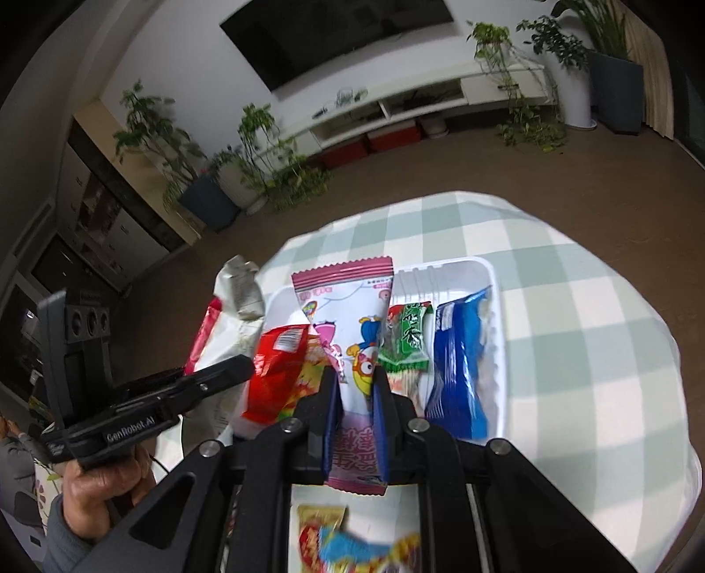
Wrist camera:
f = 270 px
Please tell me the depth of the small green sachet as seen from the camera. Around 225 mm
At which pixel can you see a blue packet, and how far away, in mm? column 458, row 366, 175 mm
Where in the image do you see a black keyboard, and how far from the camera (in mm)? I don't see a black keyboard.
